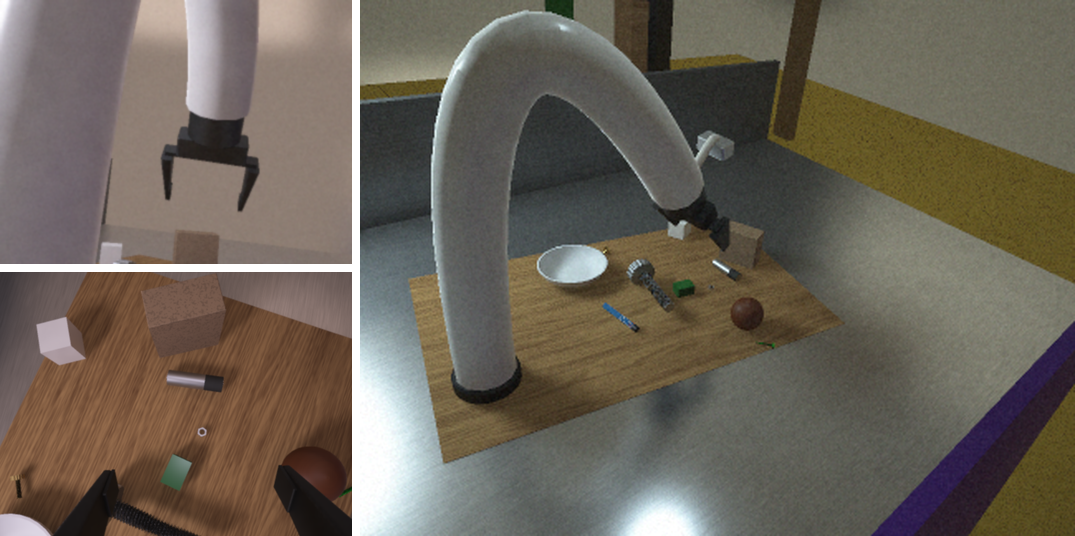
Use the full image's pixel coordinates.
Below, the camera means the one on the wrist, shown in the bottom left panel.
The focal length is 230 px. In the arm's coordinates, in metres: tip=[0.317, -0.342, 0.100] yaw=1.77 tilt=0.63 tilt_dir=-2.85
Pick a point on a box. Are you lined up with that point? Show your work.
Box: at (185, 314)
Spot straight below the gripper: (195, 465)
Error right in the image: about -0.005 m
Error up in the image: about 0.144 m
Image right, in the arm's axes = (cos(yaw), sin(yaw)) = (cos(1.77), sin(1.77)) = (-0.198, 0.980)
Image up, in the arm's axes = (-sin(yaw), cos(yaw)) = (-0.980, -0.198)
Move = error right * image right + error up * image up = -0.005 * (-0.198, 0.980) + 0.144 * (-0.980, -0.198) = (-0.140, -0.033) m
Target = tip + move = (0.317, -0.342) + (-0.140, -0.033) = (0.177, -0.375) m
Distance to move = sqrt((-0.140)^2 + (-0.033)^2) = 0.144 m
Lined up (within 0.02 m)? 0.144 >= 0.02, so no
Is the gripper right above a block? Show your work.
Block: at (176, 472)
Spot straight below the gripper: (195, 465)
Error right in the image: about -0.022 m
Error up in the image: about -0.006 m
Image right, in the arm's axes = (cos(yaw), sin(yaw)) = (cos(1.77), sin(1.77)) = (-0.198, 0.980)
Image up, in the arm's axes = (-sin(yaw), cos(yaw)) = (-0.980, -0.198)
Move = error right * image right + error up * image up = -0.022 * (-0.198, 0.980) + (-0.006) * (-0.980, -0.198) = (0.010, -0.020) m
Target = tip + move = (0.317, -0.342) + (0.010, -0.020) = (0.327, -0.362) m
Distance to move = sqrt(0.010^2 + (-0.020)^2) = 0.022 m
Lined up (within 0.02 m)? 0.022 >= 0.02, so no
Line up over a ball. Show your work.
Ball: at (319, 469)
Spot straight below the gripper: (195, 465)
Error right in the image: about 0.110 m
Error up in the image: about -0.003 m
Image right, in the arm's axes = (cos(yaw), sin(yaw)) = (cos(1.77), sin(1.77)) = (-0.198, 0.980)
Image up, in the arm's axes = (-sin(yaw), cos(yaw)) = (-0.980, -0.198)
Move = error right * image right + error up * image up = 0.110 * (-0.198, 0.980) + (-0.003) * (-0.980, -0.198) = (-0.019, 0.108) m
Target = tip + move = (0.317, -0.342) + (-0.019, 0.108) = (0.298, -0.234) m
Distance to move = sqrt((-0.019)^2 + 0.108^2) = 0.110 m
Lined up already (within 0.02 m)? 0.110 >= 0.02, so no
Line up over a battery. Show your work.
Battery: at (195, 380)
Spot straight below the gripper: (195, 465)
Error right in the image: about 0.003 m
Error up in the image: about 0.096 m
Image right, in the arm's axes = (cos(yaw), sin(yaw)) = (cos(1.77), sin(1.77)) = (-0.198, 0.980)
Image up, in the arm's axes = (-sin(yaw), cos(yaw)) = (-0.980, -0.198)
Move = error right * image right + error up * image up = 0.003 * (-0.198, 0.980) + 0.096 * (-0.980, -0.198) = (-0.095, -0.016) m
Target = tip + move = (0.317, -0.342) + (-0.095, -0.016) = (0.222, -0.358) m
Distance to move = sqrt((-0.095)^2 + (-0.016)^2) = 0.096 m
Lined up already (within 0.02 m)? 0.096 >= 0.02, so no
